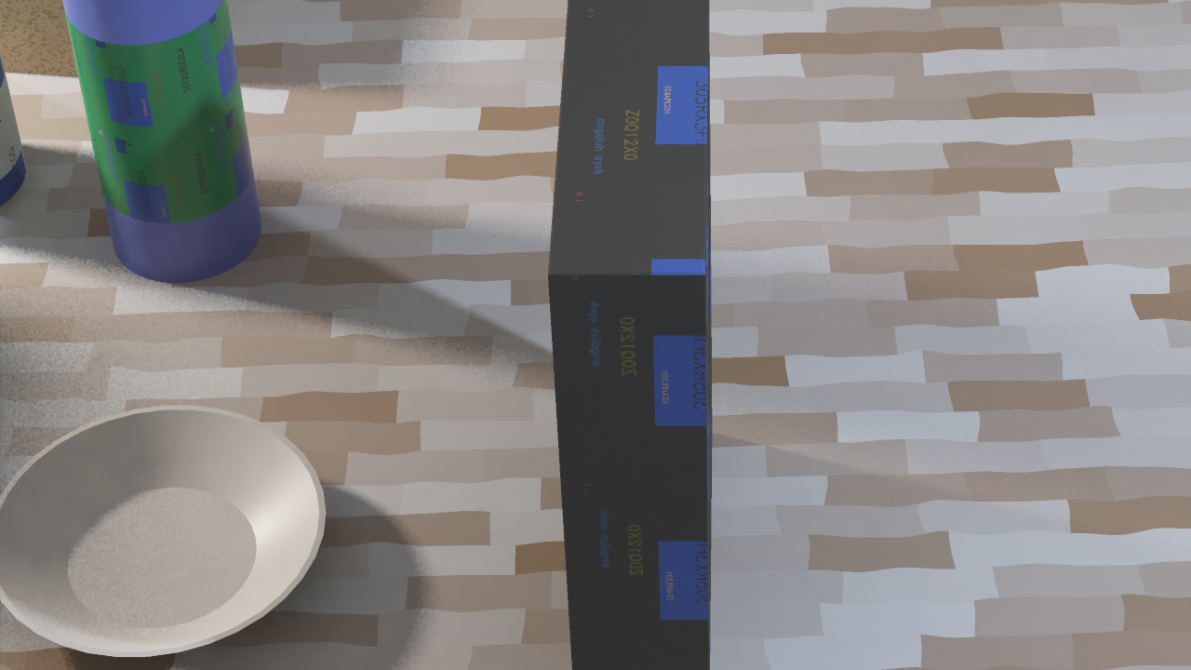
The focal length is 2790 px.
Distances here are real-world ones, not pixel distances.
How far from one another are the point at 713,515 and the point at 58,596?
0.30m

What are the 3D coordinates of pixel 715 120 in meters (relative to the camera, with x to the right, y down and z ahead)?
(0.064, -0.114, 1.477)

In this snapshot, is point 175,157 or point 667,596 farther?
point 175,157

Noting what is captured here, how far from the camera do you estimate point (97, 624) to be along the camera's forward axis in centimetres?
122.7

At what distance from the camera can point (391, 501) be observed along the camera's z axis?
1285 millimetres

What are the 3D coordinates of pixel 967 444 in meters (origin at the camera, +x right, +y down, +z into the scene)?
(0.173, 0.051, 1.299)

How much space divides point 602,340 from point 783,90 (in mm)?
513

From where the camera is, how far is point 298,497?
4.144 feet

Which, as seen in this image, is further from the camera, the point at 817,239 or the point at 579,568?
the point at 817,239

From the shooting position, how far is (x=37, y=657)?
1224 millimetres

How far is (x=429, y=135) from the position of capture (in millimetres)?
1476

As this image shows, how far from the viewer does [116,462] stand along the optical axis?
1.29m

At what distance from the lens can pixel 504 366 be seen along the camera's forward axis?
1.35 metres

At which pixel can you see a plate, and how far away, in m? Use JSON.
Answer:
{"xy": [157, 530], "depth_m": 1.271}

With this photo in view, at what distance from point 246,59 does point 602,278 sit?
590 millimetres

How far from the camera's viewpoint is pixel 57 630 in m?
1.21

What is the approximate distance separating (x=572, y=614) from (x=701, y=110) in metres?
0.21

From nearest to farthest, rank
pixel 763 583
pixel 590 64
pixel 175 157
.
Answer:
pixel 590 64, pixel 763 583, pixel 175 157
